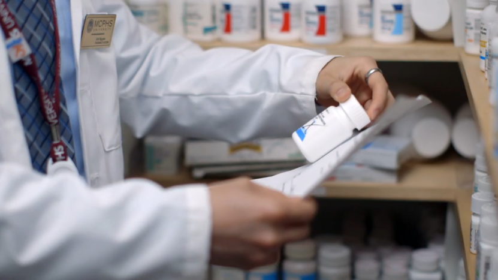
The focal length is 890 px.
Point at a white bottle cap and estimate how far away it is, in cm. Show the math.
Pixel: (356, 113)
Endpoints: (347, 100), (365, 126)
Span in the image = √((365 − 347)² + (126 − 100)²) = 32 px
Real span ≈ 3.7 cm
Depth = focal length × real span ÷ span in the image = 890 × 3.7 ÷ 32 = 102.9 cm
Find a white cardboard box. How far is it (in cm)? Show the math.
Pixel: (241, 151)
Endpoints: (185, 154), (300, 151)
Span in the image = √((300 − 185)² + (154 − 151)²) = 115 px
Real span ≈ 19.6 cm
Depth = focal length × real span ÷ span in the image = 890 × 19.6 ÷ 115 = 151.7 cm
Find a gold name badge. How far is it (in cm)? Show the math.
Pixel: (97, 31)
Endpoints: (85, 49), (109, 14)
Span in the image = √((109 − 85)² + (49 − 14)²) = 42 px
Real span ≈ 5.3 cm
Depth = focal length × real span ÷ span in the image = 890 × 5.3 ÷ 42 = 112.3 cm
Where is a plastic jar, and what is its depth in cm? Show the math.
Pixel: (330, 129)
Endpoints: (299, 149), (362, 107)
Span in the image = √((362 − 299)² + (149 − 107)²) = 76 px
Real span ≈ 8.8 cm
Depth = focal length × real span ÷ span in the image = 890 × 8.8 ÷ 76 = 103.1 cm
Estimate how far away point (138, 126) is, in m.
1.231
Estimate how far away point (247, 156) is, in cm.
151.4
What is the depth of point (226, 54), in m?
1.236
